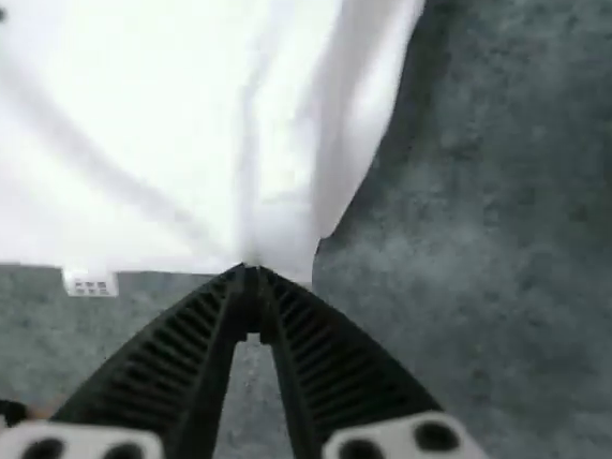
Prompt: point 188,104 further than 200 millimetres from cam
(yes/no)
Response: No.

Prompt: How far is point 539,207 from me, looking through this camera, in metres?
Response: 0.126 metres.

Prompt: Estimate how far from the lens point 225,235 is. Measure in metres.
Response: 0.128 metres.

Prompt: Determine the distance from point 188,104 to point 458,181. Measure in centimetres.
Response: 7.0 centimetres.

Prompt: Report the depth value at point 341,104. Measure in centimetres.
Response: 10.5 centimetres.

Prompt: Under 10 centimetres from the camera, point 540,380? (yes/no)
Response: No.

